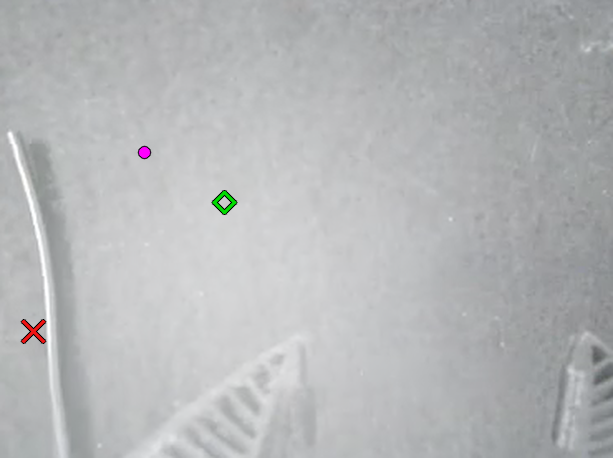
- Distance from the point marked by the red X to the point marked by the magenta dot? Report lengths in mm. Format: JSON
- {"result_mm": 51}
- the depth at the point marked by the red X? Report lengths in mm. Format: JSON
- {"result_mm": 190}
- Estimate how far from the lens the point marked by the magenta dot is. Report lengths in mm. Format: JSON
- {"result_mm": 190}
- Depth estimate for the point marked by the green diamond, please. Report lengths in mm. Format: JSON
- {"result_mm": 181}
